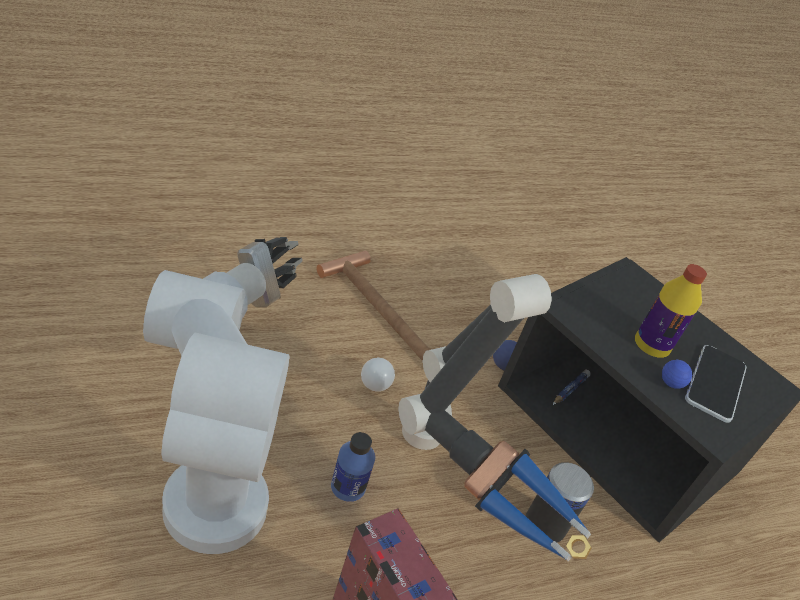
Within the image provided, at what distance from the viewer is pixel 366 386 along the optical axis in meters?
1.311

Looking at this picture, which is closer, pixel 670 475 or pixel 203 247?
pixel 670 475

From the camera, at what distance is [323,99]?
2.022 metres

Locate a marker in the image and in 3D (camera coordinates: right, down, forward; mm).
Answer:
(572, 386), at (307, 154, 1395)

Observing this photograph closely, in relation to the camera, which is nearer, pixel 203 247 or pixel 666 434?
pixel 666 434

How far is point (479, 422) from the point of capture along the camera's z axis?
1327 mm

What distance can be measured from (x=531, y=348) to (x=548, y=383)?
102mm

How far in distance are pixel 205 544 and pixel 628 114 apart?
1827mm

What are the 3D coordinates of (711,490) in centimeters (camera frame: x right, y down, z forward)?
(49.0, 30.0, 123.4)

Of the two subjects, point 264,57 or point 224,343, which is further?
point 264,57

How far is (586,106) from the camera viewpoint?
2317mm

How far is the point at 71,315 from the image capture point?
1.312 meters

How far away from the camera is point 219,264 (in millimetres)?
1481

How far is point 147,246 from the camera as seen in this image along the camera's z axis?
1.476 metres

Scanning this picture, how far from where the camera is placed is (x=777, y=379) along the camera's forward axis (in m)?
1.242

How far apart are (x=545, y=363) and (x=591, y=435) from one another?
16.5 centimetres

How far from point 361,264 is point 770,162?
1422 millimetres

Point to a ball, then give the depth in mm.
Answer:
(377,374), 1292 mm

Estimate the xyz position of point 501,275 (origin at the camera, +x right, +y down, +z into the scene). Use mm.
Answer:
(212, -51, 1636)
